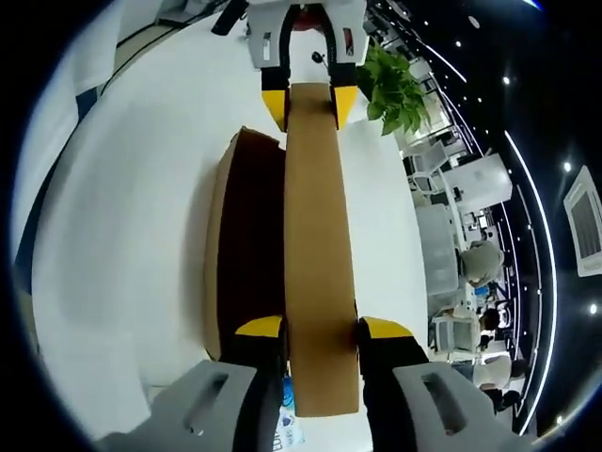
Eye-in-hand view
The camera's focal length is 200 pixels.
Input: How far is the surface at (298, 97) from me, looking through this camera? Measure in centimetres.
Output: 16.1 centimetres.
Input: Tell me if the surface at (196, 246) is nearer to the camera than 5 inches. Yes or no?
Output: No.
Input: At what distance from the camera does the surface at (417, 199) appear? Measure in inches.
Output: 89.6 inches.
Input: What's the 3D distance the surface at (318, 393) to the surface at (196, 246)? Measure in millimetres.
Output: 241 millimetres.
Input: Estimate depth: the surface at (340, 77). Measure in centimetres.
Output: 13.1 centimetres.
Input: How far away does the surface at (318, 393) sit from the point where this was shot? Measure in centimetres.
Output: 8.5 centimetres.
